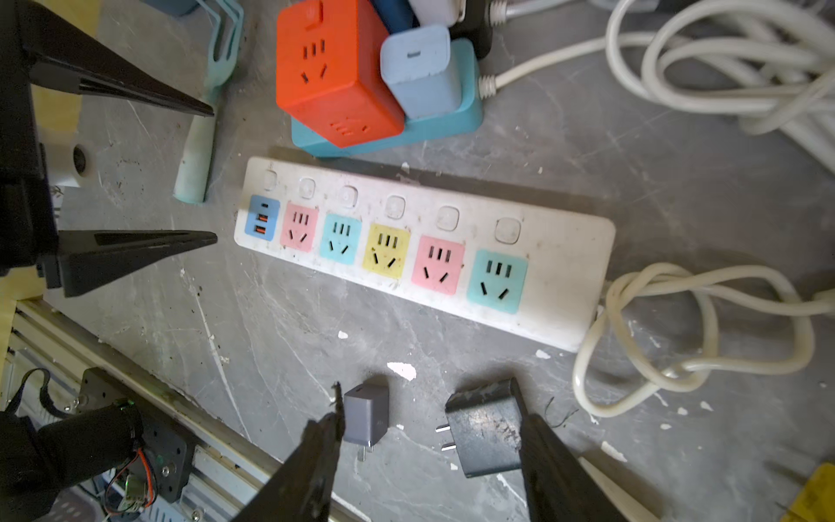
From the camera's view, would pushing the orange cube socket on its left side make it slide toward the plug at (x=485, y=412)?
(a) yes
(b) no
(a) yes
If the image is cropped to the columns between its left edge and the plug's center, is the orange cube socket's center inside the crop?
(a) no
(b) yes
(b) yes
